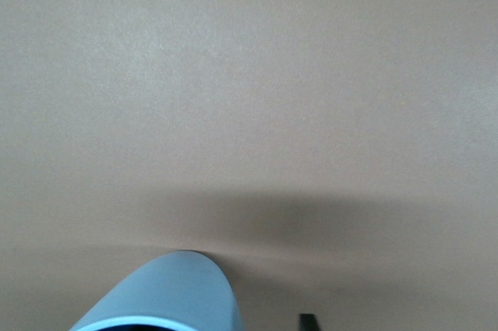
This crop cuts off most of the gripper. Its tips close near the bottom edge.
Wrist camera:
Question: The blue cup: lateral and vertical shift needed to align the TCP?
Answer: Left 17 millimeters, up 27 millimeters.

